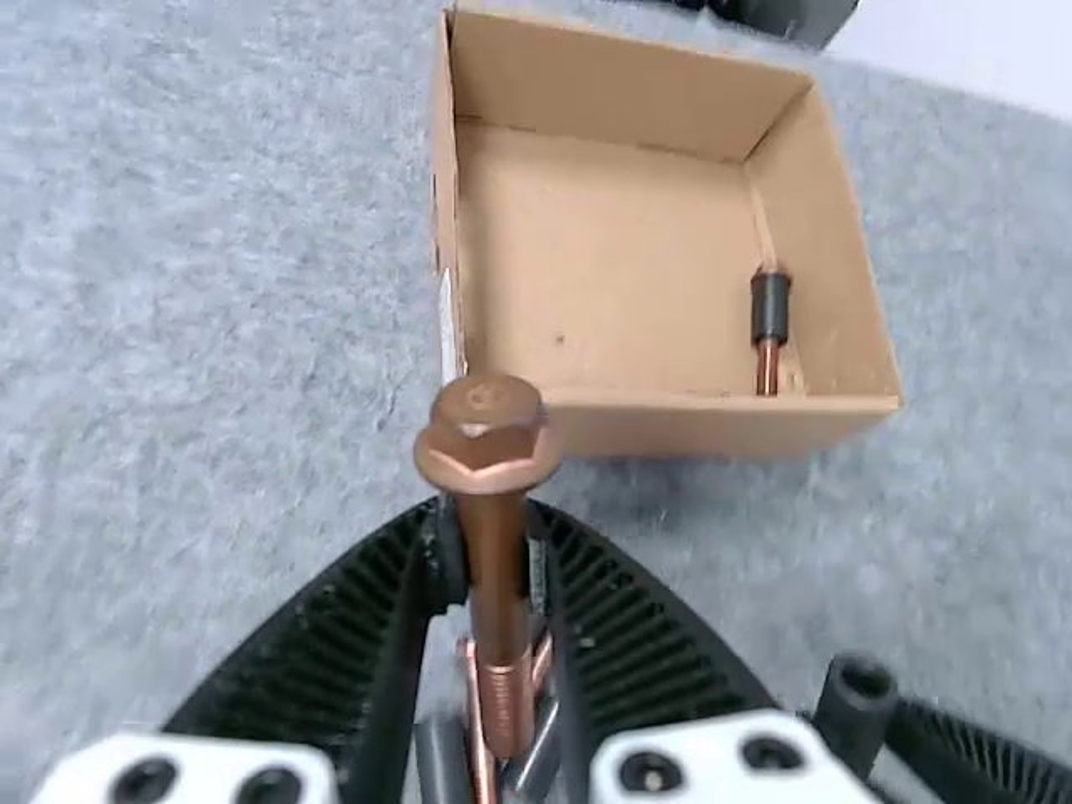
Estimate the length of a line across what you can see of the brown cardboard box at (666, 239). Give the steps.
Physical span ≈ 19.6 cm
Endpoints: (663, 454), (670, 47)
Span in pixels = √((670 − 663)² + (454 − 47)²) = 407 px
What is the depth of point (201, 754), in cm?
7.3
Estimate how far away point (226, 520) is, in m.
0.29
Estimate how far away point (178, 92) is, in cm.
38.0
